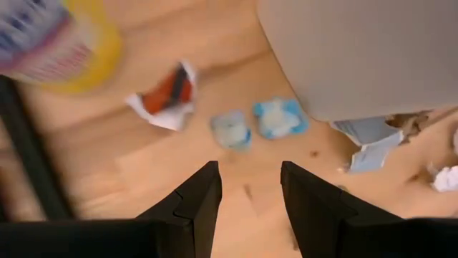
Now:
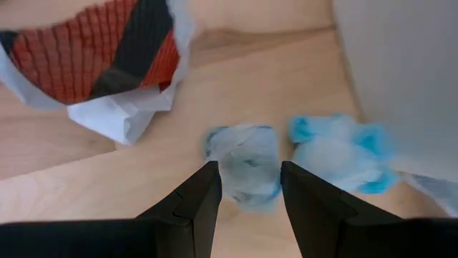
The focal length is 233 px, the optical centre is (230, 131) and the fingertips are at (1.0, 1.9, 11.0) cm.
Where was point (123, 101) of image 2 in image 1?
[171, 110]
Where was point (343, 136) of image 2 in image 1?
[277, 108]
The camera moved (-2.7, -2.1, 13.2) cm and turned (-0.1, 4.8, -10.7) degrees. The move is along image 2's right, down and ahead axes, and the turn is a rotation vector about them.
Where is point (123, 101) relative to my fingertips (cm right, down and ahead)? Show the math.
In image 1: (171, 110)
Lens distortion: small
Without the rotation = (171, 110) rotated by (0.1, -4.8, 10.7) degrees = (155, 96)
Parallax in x = 155 - 123 = 32 px
Pixels from centre = 155 - 230 = -75 px
Depth = (focal length × move right - pixels from centre × move ahead) / parallax = (233 × (-2.7) - (-75) × 13.2) / 32 = (-629.1 - (-990)) / 32 = 360.9 / 32 = 11.3 cm
Right of the camera = (x - centre x) × depth / focal length = (123 - 230) × 11.3 / 233 = -5.2 cm
Down from the camera = (y - centre y) × depth / focal length = (101 - 131) × 11.3 / 233 = -1.5 cm
Offset = (right, down, depth) - fingertips = (-5.2, -1.5, 11.3) - (1.0, 1.9, 11.0) = (-6.2, -3.4, 0.3) cm
Would closing now pinch that exact spot? no
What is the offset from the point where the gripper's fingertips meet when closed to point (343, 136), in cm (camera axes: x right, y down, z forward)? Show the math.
In image 1: (277, 108)
Lens distortion: small
Without the rotation = (277, 108) rotated by (0.1, -4.8, 10.7) degrees = (261, 115)
Parallax in x = 261 - 343 = -82 px
Pixels from centre = 261 - 230 = 31 px
Depth = (focal length × move right - pixels from centre × move ahead) / parallax = (233 × (-2.7) - 31 × 13.2) / (-82) = (-629.1 - 409.2) / (-82) = -1038.3 / (-82) = 12.7 cm
Right of the camera = (x - centre x) × depth / focal length = (343 - 230) × 12.7 / 233 = 6.2 cm
Down from the camera = (y - centre y) × depth / focal length = (136 - 131) × 12.7 / 233 = 0.3 cm
Offset = (right, down, depth) - fingertips = (6.2, 0.3, 12.7) - (1.0, 1.9, 11.0) = (5.2, -1.6, 1.7) cm
Would closing now pinch that exact spot? no
